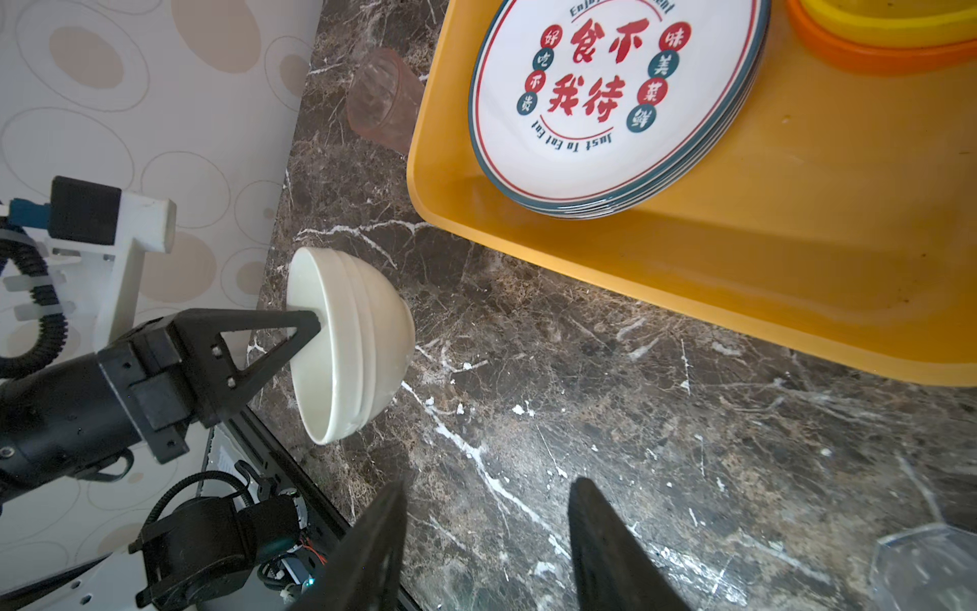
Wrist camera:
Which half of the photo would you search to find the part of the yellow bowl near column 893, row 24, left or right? right
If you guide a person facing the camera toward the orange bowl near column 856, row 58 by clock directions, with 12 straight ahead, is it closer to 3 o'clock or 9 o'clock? 9 o'clock
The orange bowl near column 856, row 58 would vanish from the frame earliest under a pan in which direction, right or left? left
